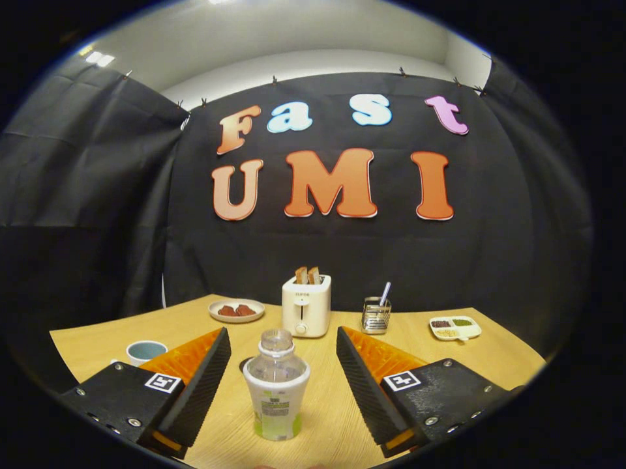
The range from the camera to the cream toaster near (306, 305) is 47 centimeters.
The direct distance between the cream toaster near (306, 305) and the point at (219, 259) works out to 56 centimeters.
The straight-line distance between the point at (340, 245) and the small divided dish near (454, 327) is 49 centimeters.
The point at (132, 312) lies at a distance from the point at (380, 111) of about 157 centimeters.
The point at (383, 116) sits 74 centimeters from the camera.
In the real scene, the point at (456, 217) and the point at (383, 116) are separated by 54 centimeters, point to point.
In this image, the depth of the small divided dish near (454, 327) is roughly 44 centimeters.
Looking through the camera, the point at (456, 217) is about 64 centimeters away.
